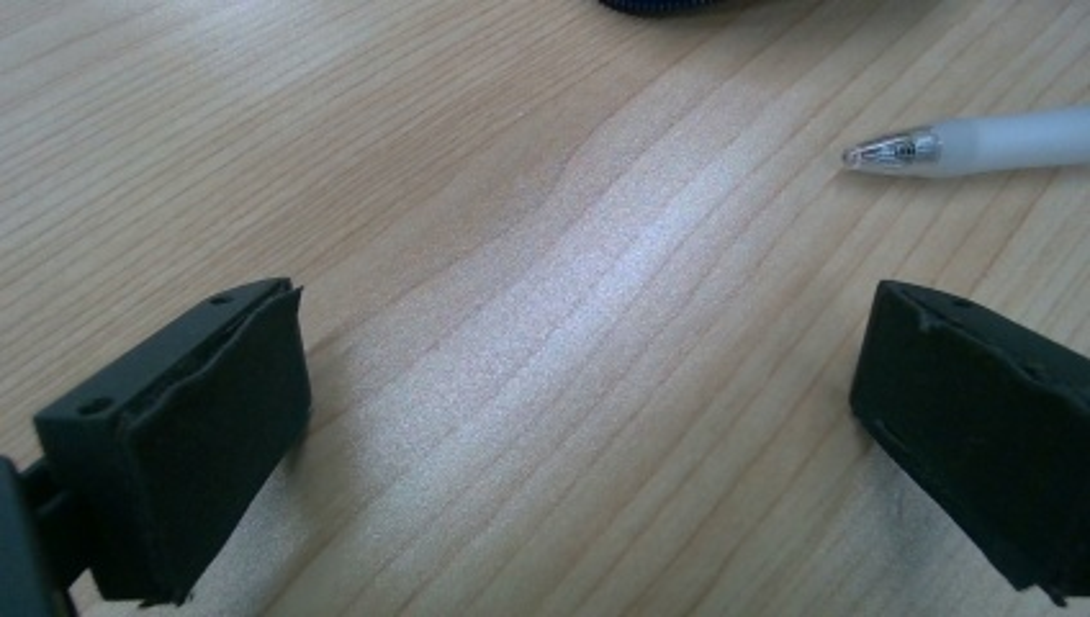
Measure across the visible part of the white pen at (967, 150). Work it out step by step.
Real size ≈ 1.1 cm
Endpoints: (965, 120), (970, 174)
Size in pixels = √((970 − 965)² + (174 − 120)²) = 54 px
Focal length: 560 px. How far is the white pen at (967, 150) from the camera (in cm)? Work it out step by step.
Depth = focal length × real size / size in pixels = 560 × 1.1 / 54 = 11.4 cm
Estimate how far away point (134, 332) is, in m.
0.100
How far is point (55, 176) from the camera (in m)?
0.112
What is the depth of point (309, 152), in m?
0.116
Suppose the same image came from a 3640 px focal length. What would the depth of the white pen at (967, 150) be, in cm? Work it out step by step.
Depth = focal length × real size / size in pixels = 3640 × 1.1 / 54 = 74.1 cm
